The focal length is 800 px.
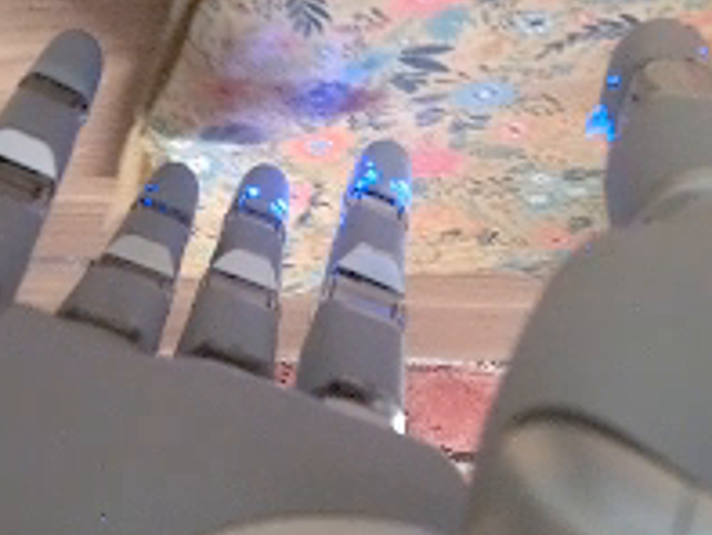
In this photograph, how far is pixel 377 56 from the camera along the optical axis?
0.16m

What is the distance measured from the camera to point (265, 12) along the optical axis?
15.0 centimetres

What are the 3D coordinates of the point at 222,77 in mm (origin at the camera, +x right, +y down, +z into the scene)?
(-29, -37, 165)

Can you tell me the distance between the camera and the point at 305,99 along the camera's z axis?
171 millimetres

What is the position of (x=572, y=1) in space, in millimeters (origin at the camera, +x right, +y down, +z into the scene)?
(39, -45, 146)

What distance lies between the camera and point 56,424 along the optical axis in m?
0.07

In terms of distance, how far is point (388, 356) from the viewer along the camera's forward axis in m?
0.13

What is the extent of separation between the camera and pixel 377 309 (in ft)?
0.44

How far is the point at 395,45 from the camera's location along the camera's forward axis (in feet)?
0.52

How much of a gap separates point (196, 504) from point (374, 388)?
59mm

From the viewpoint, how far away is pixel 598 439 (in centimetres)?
5.1

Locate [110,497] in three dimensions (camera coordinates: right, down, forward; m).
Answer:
(-0.019, 0.016, 0.062)

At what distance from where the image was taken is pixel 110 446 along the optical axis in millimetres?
65
